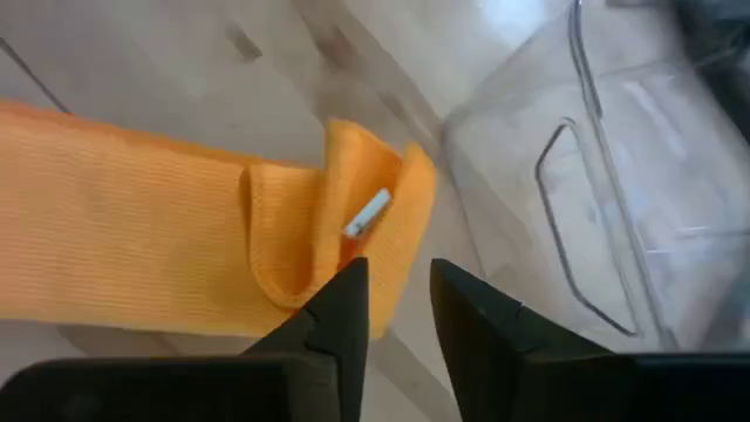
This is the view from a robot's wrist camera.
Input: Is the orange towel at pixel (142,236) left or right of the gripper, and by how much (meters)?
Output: left: 0.096
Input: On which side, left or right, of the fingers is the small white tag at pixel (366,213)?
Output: left
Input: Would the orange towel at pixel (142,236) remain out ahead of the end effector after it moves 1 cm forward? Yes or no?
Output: Yes.
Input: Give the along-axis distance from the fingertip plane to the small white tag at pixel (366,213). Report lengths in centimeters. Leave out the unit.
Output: 3.2
